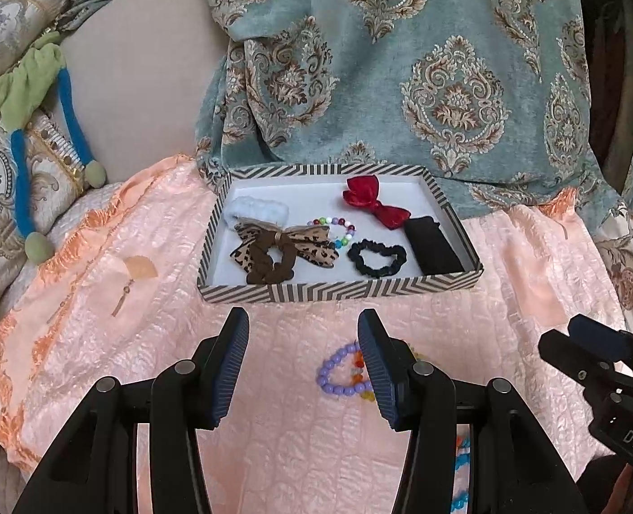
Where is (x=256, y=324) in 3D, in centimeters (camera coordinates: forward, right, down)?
(27.6, -6.2, 6.9)

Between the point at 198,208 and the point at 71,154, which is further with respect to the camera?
the point at 71,154

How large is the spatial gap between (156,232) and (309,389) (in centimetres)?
32.3

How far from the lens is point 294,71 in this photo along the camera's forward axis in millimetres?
414

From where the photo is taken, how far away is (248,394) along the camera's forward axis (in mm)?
221

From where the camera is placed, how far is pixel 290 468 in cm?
17.5

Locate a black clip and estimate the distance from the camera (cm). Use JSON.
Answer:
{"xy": [433, 248], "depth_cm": 32.1}

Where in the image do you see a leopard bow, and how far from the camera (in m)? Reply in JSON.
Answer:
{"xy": [312, 246], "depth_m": 0.334}

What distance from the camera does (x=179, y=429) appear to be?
0.05 metres

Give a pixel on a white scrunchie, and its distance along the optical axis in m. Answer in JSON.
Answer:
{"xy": [256, 208], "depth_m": 0.358}

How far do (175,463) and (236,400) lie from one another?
19.7 centimetres

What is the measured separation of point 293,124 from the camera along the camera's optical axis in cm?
45.6

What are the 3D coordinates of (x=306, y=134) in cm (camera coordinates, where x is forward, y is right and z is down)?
(45.9, -1.6, -21.6)

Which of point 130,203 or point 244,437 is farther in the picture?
point 130,203

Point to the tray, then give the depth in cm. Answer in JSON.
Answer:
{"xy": [337, 291], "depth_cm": 29.1}

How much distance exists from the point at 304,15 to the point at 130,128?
0.46 metres

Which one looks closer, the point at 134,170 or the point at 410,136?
the point at 410,136

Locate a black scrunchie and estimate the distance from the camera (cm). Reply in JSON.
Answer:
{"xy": [375, 258], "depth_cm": 34.5}

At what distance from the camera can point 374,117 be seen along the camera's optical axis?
0.43 metres

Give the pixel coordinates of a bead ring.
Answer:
[334,230]

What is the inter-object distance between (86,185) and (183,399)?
0.77m

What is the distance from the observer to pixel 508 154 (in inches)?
16.20

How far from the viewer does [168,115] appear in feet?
1.60
